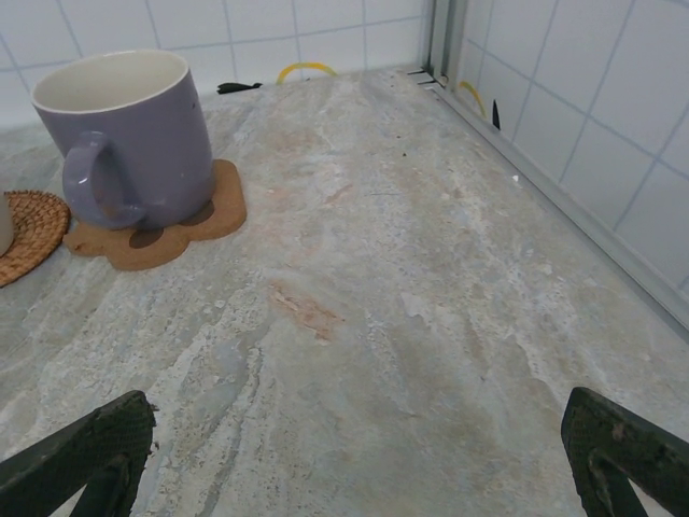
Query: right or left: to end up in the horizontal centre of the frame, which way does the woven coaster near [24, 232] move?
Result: right
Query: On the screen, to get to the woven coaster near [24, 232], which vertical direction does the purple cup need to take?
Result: down
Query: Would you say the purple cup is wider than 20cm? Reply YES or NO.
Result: NO.
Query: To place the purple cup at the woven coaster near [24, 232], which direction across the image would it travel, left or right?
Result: left
